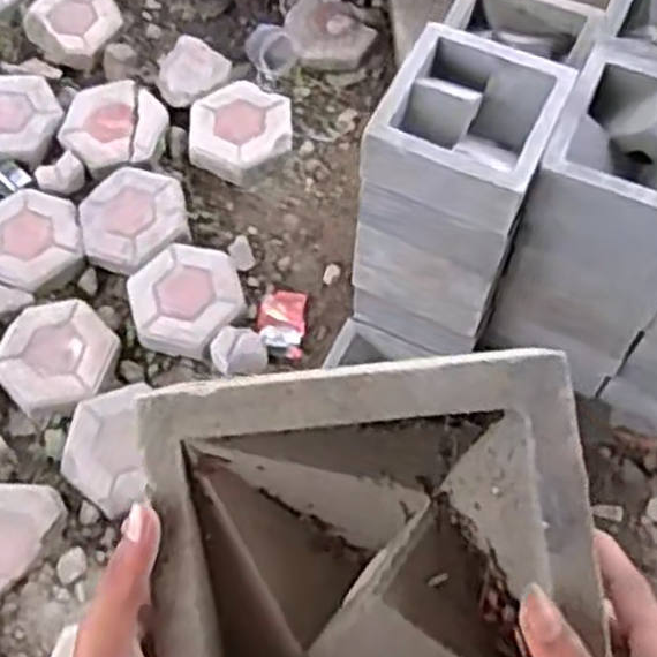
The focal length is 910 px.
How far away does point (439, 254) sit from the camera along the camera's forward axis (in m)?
1.210

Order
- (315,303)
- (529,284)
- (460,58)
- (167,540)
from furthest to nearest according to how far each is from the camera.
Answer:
(315,303) → (529,284) → (460,58) → (167,540)

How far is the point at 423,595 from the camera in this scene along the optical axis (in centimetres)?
44.3

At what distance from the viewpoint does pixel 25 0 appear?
1.917 meters

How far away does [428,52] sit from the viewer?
44.63 inches

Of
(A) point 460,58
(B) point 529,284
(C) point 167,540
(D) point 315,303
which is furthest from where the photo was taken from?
(D) point 315,303

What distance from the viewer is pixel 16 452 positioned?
1531mm

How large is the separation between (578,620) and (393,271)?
35.32 inches

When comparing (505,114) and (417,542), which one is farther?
(505,114)

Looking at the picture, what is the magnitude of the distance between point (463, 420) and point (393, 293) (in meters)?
0.868

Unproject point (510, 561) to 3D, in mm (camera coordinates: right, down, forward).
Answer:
(84, 109, 451)

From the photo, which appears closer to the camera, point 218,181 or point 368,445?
point 368,445

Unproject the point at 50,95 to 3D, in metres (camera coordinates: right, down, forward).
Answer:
(-0.576, -0.483, 1.806)

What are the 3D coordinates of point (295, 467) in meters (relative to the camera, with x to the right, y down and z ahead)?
(-0.017, 0.067, 0.449)

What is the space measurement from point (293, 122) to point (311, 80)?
131mm

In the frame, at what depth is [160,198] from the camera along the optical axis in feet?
5.604

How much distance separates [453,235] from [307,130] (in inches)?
28.61

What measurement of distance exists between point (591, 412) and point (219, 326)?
639 millimetres

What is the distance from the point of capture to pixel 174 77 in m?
1.794

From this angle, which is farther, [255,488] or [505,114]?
[505,114]

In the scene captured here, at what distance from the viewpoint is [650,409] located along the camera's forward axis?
1.505 meters

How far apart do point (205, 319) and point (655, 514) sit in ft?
2.594

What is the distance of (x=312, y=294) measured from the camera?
65.67 inches
